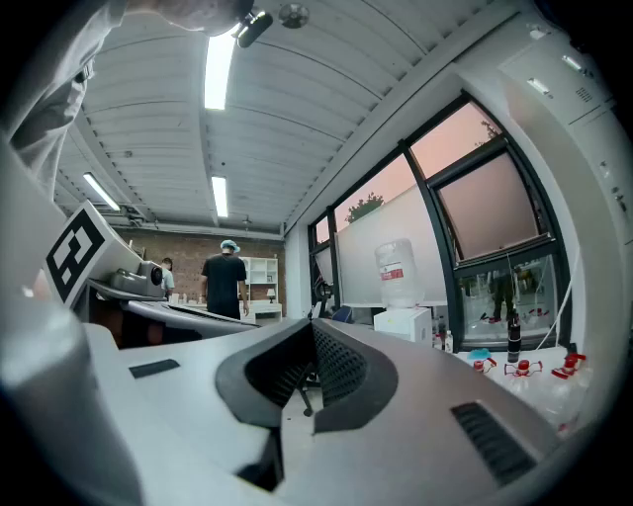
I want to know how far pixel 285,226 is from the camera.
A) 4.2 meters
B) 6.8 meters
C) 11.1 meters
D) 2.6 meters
A) 4.2 meters
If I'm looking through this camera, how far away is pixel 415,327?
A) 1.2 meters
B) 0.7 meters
B) 0.7 meters
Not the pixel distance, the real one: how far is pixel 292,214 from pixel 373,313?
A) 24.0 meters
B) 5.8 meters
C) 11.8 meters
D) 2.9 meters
D) 2.9 meters
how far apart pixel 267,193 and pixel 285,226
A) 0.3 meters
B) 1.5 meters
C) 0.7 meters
B) 1.5 meters
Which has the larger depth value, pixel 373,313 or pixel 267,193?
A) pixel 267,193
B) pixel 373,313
A) pixel 267,193
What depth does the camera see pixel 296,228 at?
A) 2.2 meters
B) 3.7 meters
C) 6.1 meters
B) 3.7 meters
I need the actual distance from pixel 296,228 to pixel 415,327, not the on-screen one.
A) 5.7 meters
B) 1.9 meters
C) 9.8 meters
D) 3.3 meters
D) 3.3 meters
